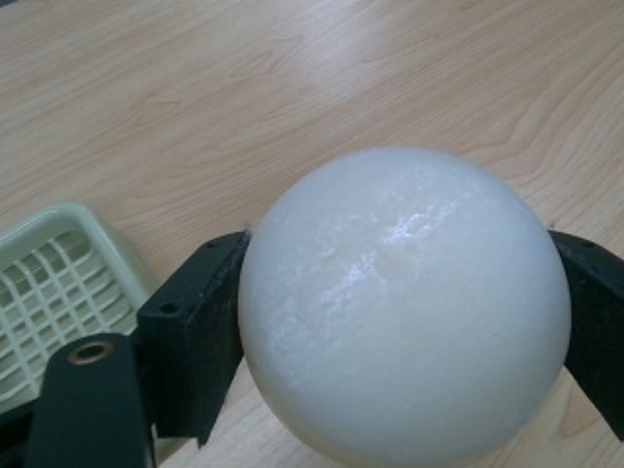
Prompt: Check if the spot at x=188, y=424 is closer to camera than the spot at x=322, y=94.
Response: Yes

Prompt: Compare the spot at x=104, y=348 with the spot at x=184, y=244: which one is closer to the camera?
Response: The spot at x=104, y=348

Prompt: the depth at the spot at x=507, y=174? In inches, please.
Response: 9.1 inches

